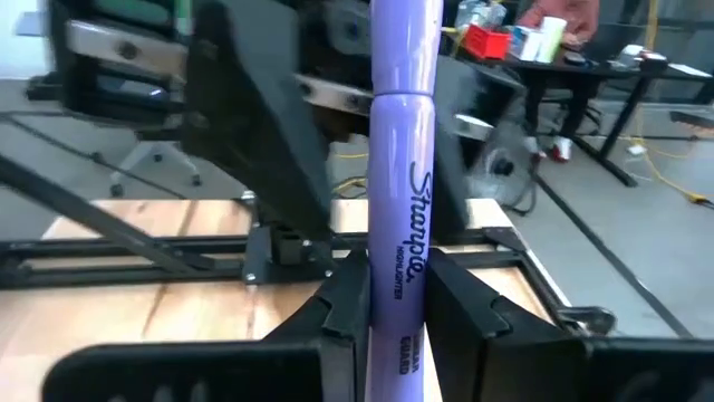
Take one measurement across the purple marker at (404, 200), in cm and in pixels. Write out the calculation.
Physical span ≈ 1.6 cm
Opposite edges: (368, 200), (430, 201)
Apparent span = sqrt((430 - 368)^2 + (201 - 200)^2) = 62 px
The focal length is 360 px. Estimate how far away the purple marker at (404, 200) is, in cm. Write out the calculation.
Distance from the camera = focal length * physical span / apparent span = 360 * 1.6 / 62 = 9.3 cm
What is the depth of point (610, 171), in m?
2.792
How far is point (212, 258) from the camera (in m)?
0.513
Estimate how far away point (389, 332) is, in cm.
9.5
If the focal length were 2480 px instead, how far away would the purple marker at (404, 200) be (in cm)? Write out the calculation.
Distance from the camera = focal length * physical span / apparent span = 2480 * 1.6 / 62 = 64.0 cm
